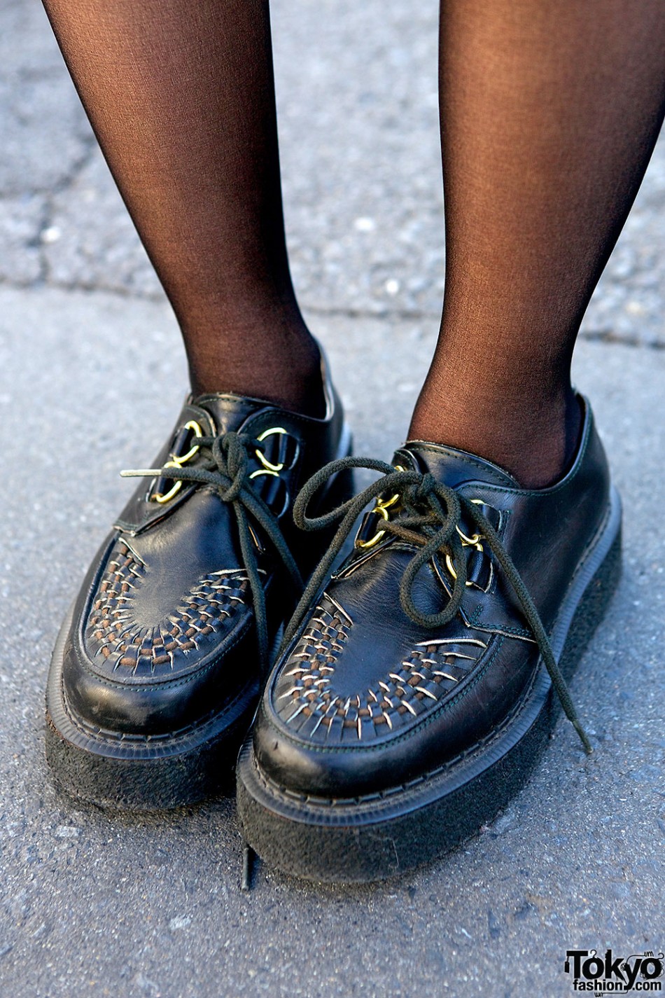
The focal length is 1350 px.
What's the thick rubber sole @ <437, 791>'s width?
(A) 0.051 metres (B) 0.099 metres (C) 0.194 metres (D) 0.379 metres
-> (B)
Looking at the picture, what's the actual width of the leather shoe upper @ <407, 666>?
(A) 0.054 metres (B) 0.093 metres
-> (B)
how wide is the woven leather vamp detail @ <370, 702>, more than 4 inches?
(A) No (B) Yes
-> (A)
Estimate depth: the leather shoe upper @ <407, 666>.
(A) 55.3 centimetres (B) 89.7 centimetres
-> (A)
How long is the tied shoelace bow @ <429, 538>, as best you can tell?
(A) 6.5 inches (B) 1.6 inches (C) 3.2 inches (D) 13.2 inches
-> (A)
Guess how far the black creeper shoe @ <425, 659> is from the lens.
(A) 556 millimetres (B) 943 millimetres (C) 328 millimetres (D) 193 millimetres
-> (A)
